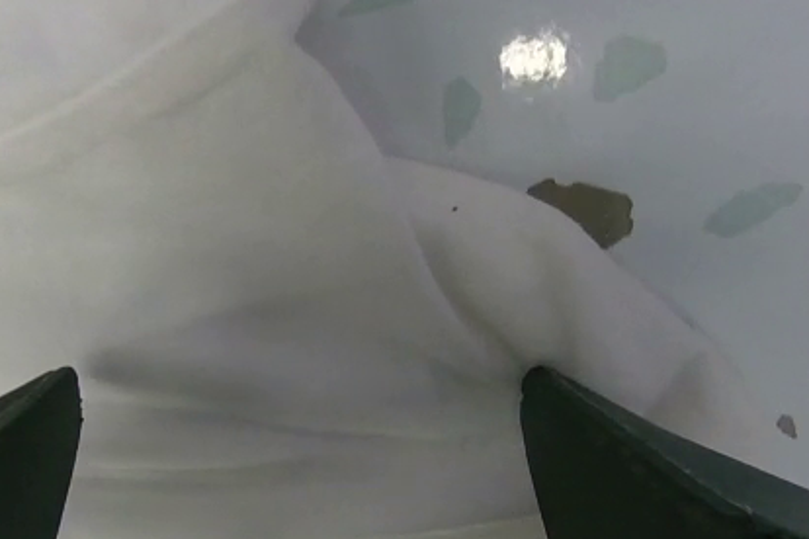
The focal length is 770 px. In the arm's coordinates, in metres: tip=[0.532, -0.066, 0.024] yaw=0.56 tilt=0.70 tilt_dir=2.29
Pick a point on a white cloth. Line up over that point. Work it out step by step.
White cloth: pixel (2, 124)
Going straight down, the gripper lands at: (301, 385)
Offset right in the image ≈ -0.059 m
Offset up in the image ≈ 0.051 m
Image right, in the arm's axes = (cos(yaw), sin(yaw)) = (cos(0.56), sin(0.56)) = (0.847, 0.531)
Image up, in the arm's axes = (-sin(yaw), cos(yaw)) = (-0.531, 0.847)
Move = offset right × image right + offset up × image up = -0.059 × (0.847, 0.531) + 0.051 × (-0.531, 0.847) = (-0.077, 0.012) m
Goal = tip + move = (0.532, -0.066) + (-0.077, 0.012) = (0.455, -0.054) m
Length of the move = √((-0.077)² + 0.012²) = 0.078 m
Lined up before the move (within 0.02 m)? 0.078 ≥ 0.02, so no
